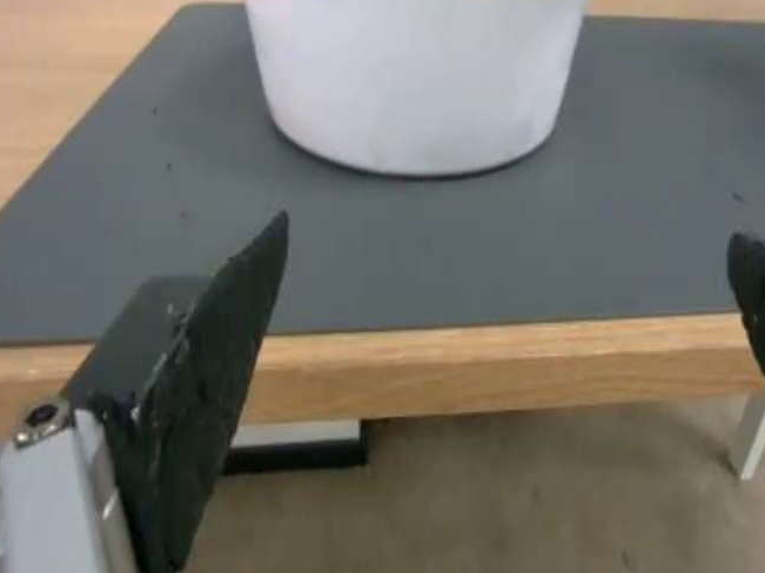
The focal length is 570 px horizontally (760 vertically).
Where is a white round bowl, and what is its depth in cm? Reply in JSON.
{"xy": [416, 14], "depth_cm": 28.3}
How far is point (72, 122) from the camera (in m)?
0.362
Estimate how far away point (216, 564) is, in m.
1.032
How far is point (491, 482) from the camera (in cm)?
119.4
